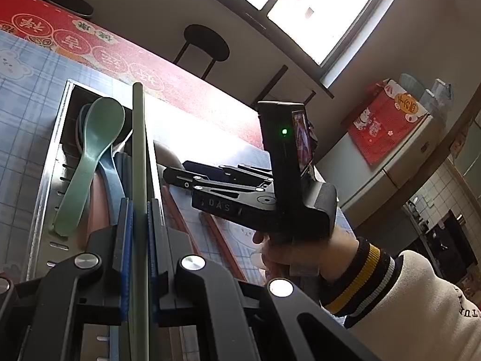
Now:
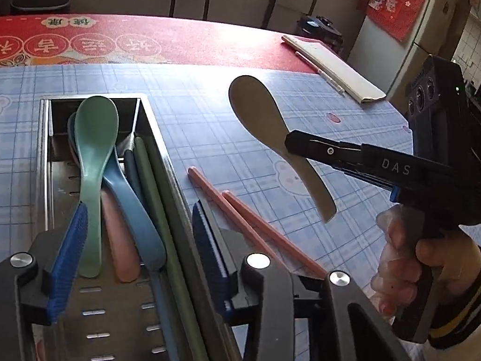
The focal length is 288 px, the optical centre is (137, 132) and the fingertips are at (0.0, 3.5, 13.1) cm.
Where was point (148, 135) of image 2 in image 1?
[142, 146]
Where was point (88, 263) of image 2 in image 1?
[64, 222]
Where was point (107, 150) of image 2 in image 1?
[107, 143]
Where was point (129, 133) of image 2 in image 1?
[123, 140]
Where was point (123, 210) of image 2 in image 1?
[109, 193]
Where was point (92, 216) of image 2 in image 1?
[80, 185]
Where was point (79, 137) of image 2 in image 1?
[88, 123]
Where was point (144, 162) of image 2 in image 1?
[132, 165]
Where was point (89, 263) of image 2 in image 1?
[65, 222]
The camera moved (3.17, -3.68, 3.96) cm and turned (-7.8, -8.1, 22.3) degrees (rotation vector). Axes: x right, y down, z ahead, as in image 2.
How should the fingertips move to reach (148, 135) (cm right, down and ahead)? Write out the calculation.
Match in image 1: (142, 146)
Lens distortion: small
Without the rotation = (142, 146) rotated by (7.8, 8.1, -22.3) degrees = (180, 97)
Parallax in y = 97 − 135 = -38 px
Pixels from centre = 97 − 132 = -35 px
Depth = (focal length × move down − pixels from centre × move ahead) ÷ parallax = (288 × (-3.68) − (-35) × 3.96) ÷ (-38) = (-1059.84 − (-138.6)) ÷ (-38) = -921.24 ÷ (-38) = 24.2 cm
Right of the camera = (x − centre x) × depth ÷ focal length = (148 − 137) × 24.2 ÷ 288 = 0.9 cm
Down from the camera = (y − centre y) × depth ÷ focal length = (135 − 132) × 24.2 ÷ 288 = 0.3 cm
From the fingertips = (right, down, depth) − fingertips = (0.9, 0.3, 24.2) − (0.0, 3.5, 13.1) = (0.9, -3.2, 11.1) cm
Between the fingers? no
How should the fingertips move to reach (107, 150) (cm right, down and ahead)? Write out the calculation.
Match in image 1: (107, 143)
Lens distortion: small
Without the rotation = (107, 143) rotated by (7.8, 8.1, -22.3) degrees = (146, 107)
Parallax in y = 107 − 150 = -43 px
Pixels from centre = 107 − 132 = -25 px
Depth = (focal length × move down − pixels from centre × move ahead) ÷ parallax = (288 × (-3.68) − (-25) × 3.96) ÷ (-43) = (-1059.84 − (-99)) ÷ (-43) = -960.84 ÷ (-43) = 22.3 cm
Right of the camera = (x − centre x) × depth ÷ focal length = (107 − 137) × 22.3 ÷ 288 = -2.3 cm
Down from the camera = (y − centre y) × depth ÷ focal length = (150 − 132) × 22.3 ÷ 288 = 1.4 cm
From the fingertips = (right, down, depth) − fingertips = (-2.3, 1.4, 22.3) − (0.0, 3.5, 13.1) = (-2.3, -2.1, 9.2) cm
Between the fingers? no
